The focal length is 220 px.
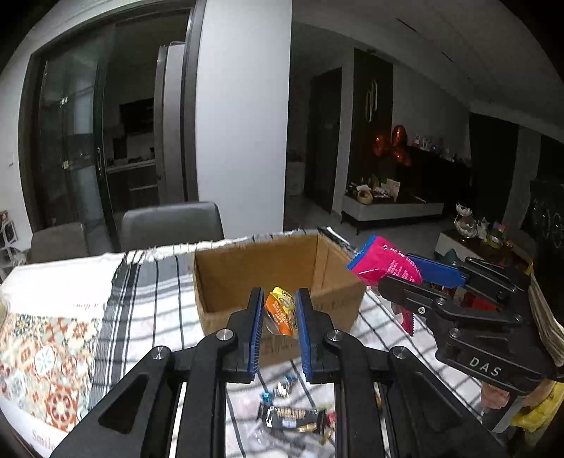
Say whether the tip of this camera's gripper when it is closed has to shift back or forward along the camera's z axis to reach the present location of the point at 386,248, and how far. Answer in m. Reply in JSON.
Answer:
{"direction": "forward", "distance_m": 0.026}

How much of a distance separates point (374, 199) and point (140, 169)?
324.2 cm

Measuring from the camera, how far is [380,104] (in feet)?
6.896

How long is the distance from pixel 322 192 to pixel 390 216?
1.107m

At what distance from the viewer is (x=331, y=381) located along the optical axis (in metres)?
0.066

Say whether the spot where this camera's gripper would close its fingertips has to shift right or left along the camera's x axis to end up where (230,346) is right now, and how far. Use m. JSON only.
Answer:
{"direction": "left", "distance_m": 0.019}

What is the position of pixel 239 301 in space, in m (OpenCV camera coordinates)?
(-0.076, 0.118, 0.399)

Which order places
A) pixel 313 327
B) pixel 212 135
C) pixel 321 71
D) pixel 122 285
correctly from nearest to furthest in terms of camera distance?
pixel 313 327
pixel 122 285
pixel 212 135
pixel 321 71

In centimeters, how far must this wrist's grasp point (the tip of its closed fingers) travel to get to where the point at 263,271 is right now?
26.0

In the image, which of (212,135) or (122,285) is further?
(212,135)

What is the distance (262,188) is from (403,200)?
6.723ft

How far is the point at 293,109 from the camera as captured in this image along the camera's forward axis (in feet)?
10.322

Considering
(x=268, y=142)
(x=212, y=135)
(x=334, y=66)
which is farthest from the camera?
(x=334, y=66)

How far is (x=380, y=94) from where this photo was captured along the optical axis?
6.705ft

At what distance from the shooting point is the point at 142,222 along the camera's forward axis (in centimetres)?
63.2

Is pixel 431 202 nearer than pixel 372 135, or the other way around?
pixel 372 135

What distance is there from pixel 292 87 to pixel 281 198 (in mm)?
2641

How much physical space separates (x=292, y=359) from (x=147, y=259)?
1.637 ft

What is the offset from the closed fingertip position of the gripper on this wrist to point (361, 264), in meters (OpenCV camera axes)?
(0.059, -0.017, 0.016)

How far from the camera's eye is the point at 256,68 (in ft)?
3.413

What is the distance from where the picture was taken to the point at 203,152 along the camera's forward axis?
120.8cm

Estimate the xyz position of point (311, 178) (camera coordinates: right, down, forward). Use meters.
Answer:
(0.512, -0.989, 3.403)

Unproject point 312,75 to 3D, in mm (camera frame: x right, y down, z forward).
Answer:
(529, -2656, 2752)

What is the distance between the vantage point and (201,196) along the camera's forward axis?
1330mm

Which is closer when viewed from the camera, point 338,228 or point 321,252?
point 321,252

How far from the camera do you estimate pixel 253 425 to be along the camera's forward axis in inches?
8.36

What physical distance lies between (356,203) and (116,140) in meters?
3.697
